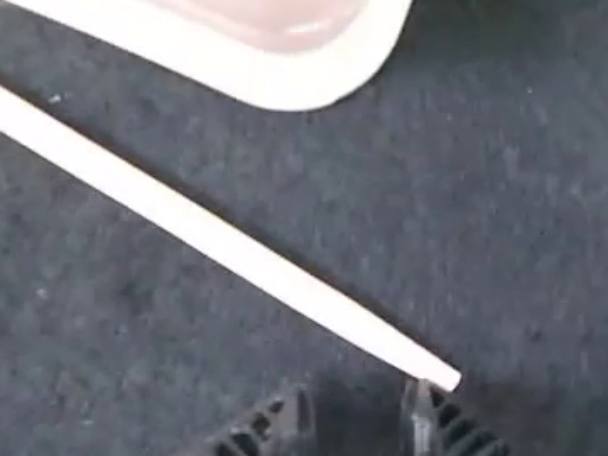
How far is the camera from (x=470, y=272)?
0.408 feet

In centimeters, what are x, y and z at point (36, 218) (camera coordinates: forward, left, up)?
(12.6, 4.2, 0.1)

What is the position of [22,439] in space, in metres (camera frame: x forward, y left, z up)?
(0.129, 0.046, -0.035)

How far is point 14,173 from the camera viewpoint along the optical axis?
125 millimetres

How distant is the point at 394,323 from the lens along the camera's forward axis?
4.92 inches

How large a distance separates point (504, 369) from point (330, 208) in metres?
0.040

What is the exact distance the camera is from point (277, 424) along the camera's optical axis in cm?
11.0

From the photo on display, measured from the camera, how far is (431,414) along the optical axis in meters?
0.110

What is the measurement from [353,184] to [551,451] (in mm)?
57

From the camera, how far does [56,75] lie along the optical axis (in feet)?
0.406

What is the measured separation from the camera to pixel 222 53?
0.118m

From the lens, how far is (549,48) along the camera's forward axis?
12.1cm

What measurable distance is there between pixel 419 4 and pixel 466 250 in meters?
0.040

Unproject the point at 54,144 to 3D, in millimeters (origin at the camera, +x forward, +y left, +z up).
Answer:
(124, 39, 13)

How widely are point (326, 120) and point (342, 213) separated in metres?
0.015

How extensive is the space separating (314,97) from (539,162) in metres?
0.038

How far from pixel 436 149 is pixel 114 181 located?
5.1cm

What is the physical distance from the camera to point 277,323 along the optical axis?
0.126 meters
